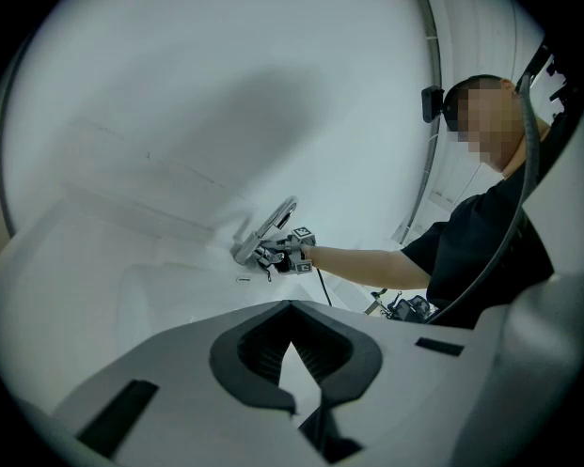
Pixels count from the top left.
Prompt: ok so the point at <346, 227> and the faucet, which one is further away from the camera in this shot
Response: The point at <346, 227>

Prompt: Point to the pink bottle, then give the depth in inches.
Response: Pink bottle not found

